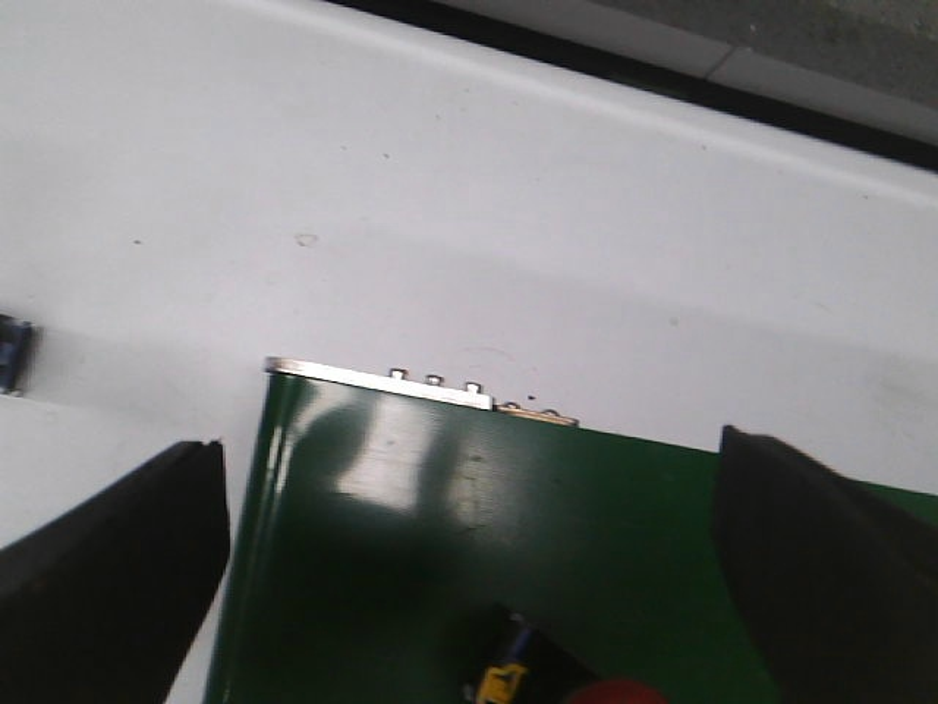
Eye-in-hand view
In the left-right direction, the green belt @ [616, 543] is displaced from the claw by 2 inches right.
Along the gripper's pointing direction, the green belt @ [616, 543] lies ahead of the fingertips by 5 inches.
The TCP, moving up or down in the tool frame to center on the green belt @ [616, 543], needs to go 4 inches down.
